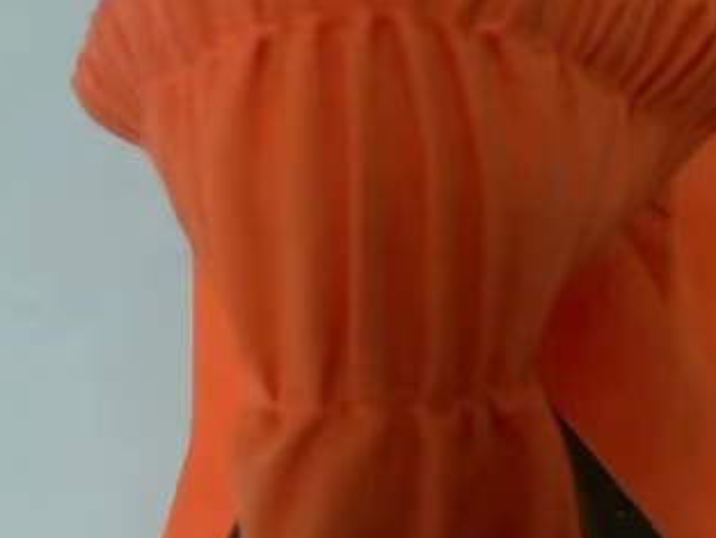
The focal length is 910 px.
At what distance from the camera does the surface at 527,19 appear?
6.4 centimetres
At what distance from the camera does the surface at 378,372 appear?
6.0 centimetres
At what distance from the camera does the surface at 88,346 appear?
26.4 centimetres
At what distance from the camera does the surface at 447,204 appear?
6.1 centimetres
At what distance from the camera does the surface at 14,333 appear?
27.7 centimetres
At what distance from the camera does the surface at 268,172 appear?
6.1 centimetres
